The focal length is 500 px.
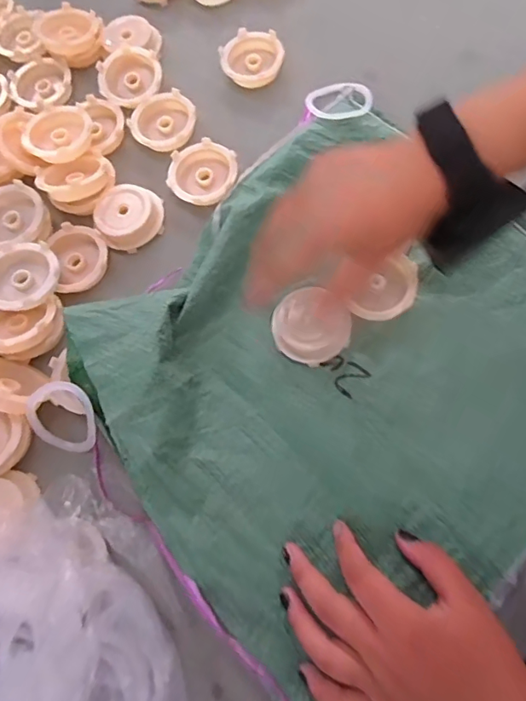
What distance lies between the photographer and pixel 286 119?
0.44 meters

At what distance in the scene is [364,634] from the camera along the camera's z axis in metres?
0.30

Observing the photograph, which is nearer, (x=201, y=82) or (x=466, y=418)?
(x=466, y=418)

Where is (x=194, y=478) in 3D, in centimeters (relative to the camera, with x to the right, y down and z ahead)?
(-4.4, 8.4, 35.6)

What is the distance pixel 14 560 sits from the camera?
0.34 m

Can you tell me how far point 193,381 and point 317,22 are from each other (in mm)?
361

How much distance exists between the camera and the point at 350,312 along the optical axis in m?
0.37

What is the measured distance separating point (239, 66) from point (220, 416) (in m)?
0.32

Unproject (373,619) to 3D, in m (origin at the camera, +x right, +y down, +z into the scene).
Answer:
(0.064, 0.151, 0.294)

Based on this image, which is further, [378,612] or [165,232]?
[165,232]

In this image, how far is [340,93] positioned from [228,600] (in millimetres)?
410

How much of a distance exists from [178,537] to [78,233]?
25.2cm

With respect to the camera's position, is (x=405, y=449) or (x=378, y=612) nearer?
(x=378, y=612)

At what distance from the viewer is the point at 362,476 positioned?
0.35 m

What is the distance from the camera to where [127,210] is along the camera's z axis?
16.54 inches

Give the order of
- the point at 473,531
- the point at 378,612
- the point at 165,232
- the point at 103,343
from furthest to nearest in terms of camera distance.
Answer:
the point at 165,232 → the point at 103,343 → the point at 473,531 → the point at 378,612

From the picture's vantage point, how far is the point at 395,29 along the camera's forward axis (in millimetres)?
448

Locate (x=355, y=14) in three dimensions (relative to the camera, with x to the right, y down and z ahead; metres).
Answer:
(0.090, -0.329, 0.458)

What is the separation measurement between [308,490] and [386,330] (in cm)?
12.7

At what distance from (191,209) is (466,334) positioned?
0.25 metres

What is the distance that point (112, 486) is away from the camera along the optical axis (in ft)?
1.24

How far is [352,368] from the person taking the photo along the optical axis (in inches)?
14.43

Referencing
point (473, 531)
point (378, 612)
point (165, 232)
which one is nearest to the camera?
point (378, 612)
